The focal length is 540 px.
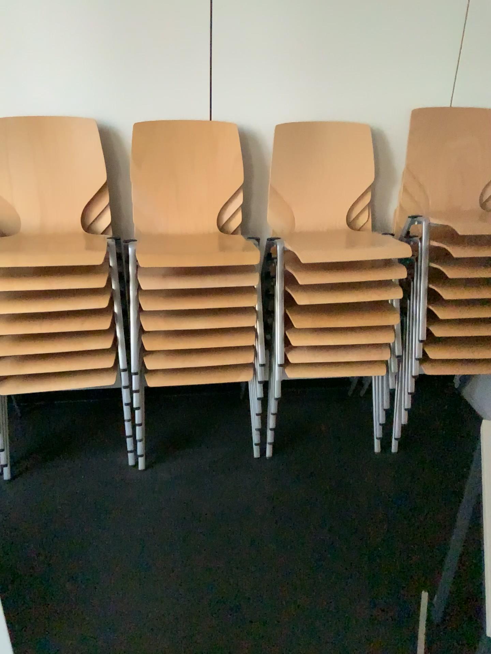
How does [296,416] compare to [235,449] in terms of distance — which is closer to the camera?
[235,449]

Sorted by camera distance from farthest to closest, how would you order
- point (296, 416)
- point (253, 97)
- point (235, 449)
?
point (296, 416) → point (235, 449) → point (253, 97)

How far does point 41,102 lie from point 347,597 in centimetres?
205

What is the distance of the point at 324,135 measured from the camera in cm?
219

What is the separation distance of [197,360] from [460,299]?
101cm

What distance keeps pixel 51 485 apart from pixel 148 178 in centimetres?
125

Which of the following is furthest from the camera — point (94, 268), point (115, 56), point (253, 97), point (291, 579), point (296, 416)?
point (296, 416)

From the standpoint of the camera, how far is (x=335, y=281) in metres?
1.94

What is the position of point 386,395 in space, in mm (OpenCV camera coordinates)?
(620, 334, 2377)

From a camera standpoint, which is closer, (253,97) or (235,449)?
(253,97)

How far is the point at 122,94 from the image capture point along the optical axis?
2.08 m

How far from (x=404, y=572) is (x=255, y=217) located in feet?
4.87

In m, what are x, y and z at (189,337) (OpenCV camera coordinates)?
(-0.20, 0.06, 1.96)

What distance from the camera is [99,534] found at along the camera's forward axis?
75.0 inches

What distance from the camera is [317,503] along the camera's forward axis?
208cm

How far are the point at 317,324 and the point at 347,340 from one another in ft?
0.46

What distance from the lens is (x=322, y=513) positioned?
203 cm

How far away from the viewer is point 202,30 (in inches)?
79.7

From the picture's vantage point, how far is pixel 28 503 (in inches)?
79.6

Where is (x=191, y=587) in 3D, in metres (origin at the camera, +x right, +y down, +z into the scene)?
(-0.17, 0.85, 1.72)

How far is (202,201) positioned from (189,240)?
301 mm

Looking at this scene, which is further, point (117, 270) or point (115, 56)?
point (115, 56)

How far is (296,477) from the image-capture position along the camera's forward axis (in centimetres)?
220
